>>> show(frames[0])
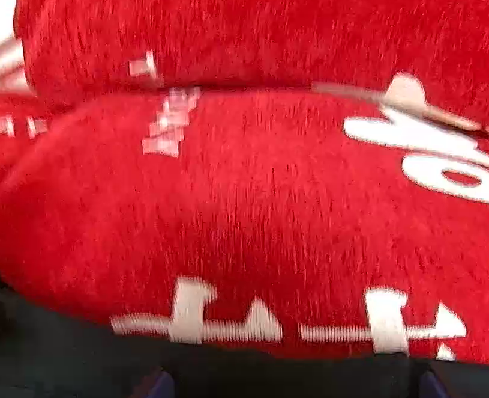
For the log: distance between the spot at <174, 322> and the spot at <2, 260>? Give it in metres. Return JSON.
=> {"estimate_m": 0.153}
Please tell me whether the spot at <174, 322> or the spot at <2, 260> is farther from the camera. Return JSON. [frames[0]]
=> {"estimate": "spot at <2, 260>"}
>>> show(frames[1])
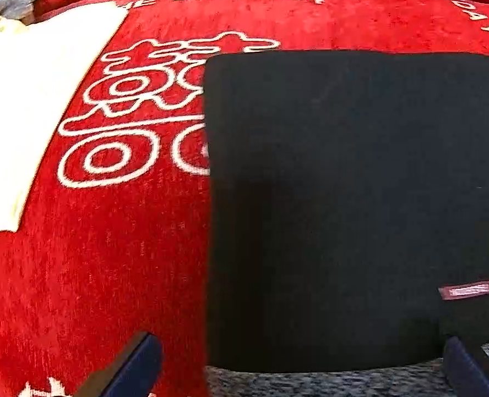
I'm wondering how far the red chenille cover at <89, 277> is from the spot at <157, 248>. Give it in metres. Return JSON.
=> {"estimate_m": 0.049}
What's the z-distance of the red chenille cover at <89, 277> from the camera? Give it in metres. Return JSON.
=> {"estimate_m": 0.195}
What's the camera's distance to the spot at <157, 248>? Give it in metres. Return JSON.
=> {"estimate_m": 0.198}
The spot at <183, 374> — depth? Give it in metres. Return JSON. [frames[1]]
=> {"estimate_m": 0.173}
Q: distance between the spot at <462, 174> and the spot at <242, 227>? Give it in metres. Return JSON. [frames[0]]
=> {"estimate_m": 0.215}
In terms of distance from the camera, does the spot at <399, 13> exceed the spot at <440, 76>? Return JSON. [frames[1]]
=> {"estimate": true}
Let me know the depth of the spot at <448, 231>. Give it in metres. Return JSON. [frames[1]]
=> {"estimate_m": 0.128}
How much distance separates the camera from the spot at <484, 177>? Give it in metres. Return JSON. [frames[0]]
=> {"estimate_m": 0.305}
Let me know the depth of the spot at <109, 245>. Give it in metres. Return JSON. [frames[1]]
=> {"estimate_m": 0.202}
